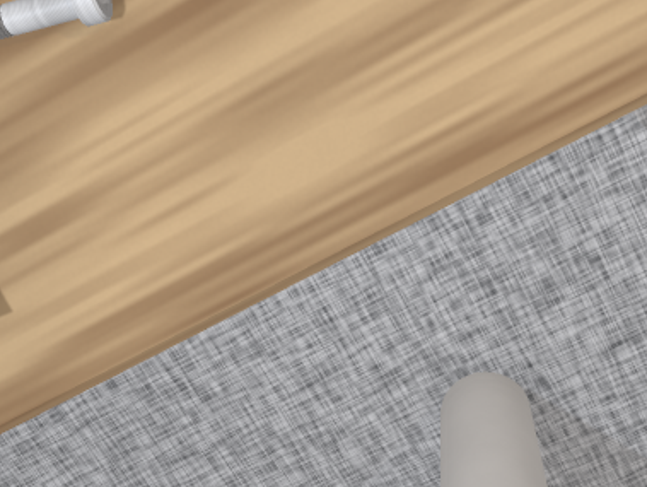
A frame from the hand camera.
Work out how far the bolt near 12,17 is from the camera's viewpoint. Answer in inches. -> ~5.5 inches
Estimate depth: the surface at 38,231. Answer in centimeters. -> ~15.6 centimeters
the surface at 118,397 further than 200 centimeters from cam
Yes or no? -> No
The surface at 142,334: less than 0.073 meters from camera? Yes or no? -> No
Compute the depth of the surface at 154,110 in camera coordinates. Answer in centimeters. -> ~14.7 centimeters
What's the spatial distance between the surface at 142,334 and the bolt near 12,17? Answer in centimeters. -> ~5.6 centimeters
